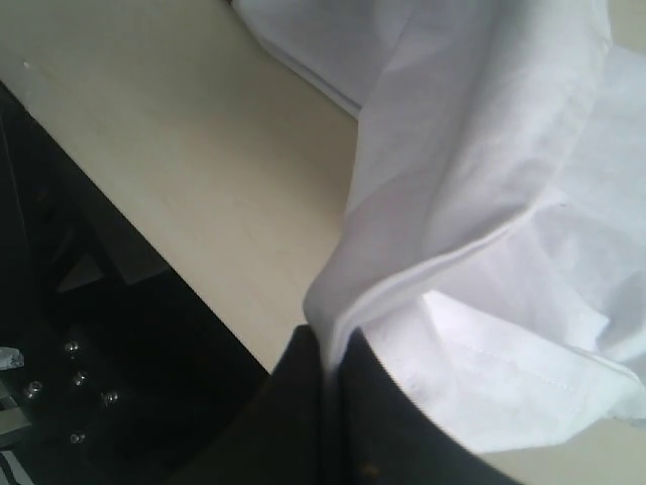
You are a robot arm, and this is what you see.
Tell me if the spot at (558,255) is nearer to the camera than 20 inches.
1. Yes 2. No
1
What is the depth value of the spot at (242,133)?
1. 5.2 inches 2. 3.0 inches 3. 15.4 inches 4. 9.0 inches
3
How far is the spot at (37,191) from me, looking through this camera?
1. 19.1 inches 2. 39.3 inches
1
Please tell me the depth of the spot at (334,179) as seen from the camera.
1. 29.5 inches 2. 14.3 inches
2
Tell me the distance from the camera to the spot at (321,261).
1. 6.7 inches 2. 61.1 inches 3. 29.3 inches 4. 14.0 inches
4
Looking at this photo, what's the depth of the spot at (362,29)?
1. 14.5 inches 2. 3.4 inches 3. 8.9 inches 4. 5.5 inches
1
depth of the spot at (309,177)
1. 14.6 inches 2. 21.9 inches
1
